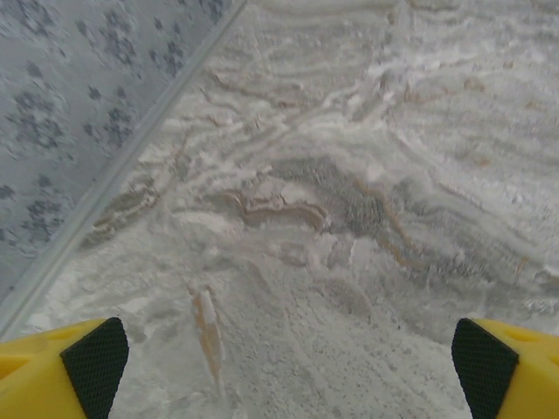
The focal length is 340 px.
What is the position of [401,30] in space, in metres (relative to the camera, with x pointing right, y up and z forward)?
(0.106, 0.162, 0.306)

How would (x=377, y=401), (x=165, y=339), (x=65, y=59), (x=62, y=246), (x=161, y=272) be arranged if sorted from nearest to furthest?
1. (x=377, y=401)
2. (x=165, y=339)
3. (x=161, y=272)
4. (x=62, y=246)
5. (x=65, y=59)

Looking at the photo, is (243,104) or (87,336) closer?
(87,336)

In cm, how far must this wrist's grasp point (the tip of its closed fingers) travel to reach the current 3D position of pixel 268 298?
9.9

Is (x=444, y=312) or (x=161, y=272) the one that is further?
(x=161, y=272)

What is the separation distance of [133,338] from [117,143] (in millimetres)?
214

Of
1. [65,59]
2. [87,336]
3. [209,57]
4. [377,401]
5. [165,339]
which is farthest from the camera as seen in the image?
[209,57]

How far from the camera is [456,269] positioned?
7.10 inches

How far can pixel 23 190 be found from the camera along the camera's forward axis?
26.5 centimetres

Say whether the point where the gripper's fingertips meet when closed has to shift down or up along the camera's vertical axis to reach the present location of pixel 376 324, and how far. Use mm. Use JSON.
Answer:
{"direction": "down", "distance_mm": 23}

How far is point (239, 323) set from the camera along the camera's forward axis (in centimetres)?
18.6

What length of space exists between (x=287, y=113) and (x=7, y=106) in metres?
0.20

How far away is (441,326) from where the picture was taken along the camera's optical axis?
0.546 ft

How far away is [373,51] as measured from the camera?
0.972 feet

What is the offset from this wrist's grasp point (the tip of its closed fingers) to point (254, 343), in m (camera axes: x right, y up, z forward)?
(-0.017, -0.035, 0.086)

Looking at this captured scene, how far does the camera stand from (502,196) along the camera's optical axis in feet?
0.65

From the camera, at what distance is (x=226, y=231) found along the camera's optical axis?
0.722 ft

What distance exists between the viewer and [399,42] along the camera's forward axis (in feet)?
0.97

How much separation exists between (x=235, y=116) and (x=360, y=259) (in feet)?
0.53

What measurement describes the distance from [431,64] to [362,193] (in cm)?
13.9

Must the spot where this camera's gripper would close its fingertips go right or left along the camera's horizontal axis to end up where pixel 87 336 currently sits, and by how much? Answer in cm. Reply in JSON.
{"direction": "left", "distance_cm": 4.6}

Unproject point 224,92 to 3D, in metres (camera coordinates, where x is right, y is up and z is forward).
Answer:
(-0.052, 0.103, 0.301)

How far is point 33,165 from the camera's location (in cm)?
26.8

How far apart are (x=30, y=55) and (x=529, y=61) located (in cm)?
37.4

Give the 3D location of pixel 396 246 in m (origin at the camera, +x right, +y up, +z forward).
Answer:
(0.064, -0.021, 0.194)

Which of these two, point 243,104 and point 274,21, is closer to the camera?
point 243,104

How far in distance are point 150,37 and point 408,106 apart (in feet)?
0.89
